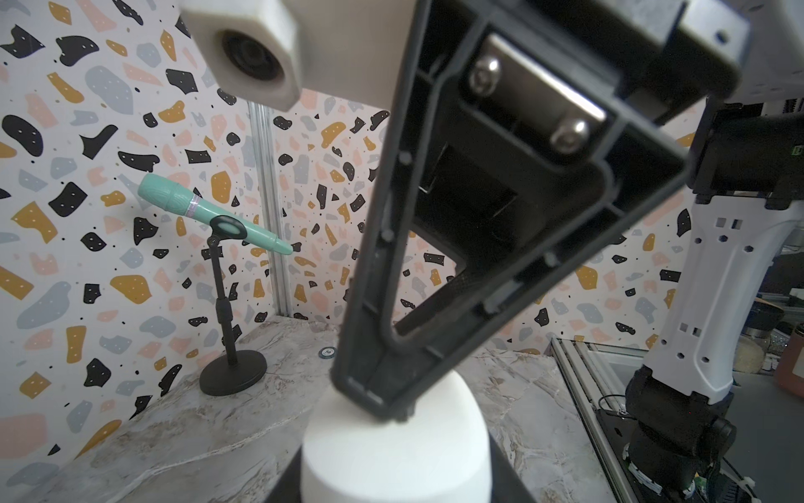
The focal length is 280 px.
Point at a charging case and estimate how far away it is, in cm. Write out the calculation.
Location: (394, 453)
Edges: (303, 436), (488, 436)
Size in pixels = 488 - 303 = 185 px
Actual size ≈ 4.4 cm
Depth = focal length × actual size / size in pixels = 280 × 4.4 / 185 = 6.7 cm
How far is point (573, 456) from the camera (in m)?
0.403
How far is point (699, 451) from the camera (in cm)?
31.9
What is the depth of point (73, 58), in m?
0.378
